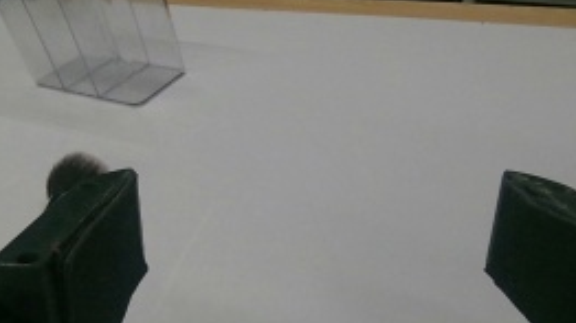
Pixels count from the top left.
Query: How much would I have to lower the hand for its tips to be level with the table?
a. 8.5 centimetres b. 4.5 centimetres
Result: a.
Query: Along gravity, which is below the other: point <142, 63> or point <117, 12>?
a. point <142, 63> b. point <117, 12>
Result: a.
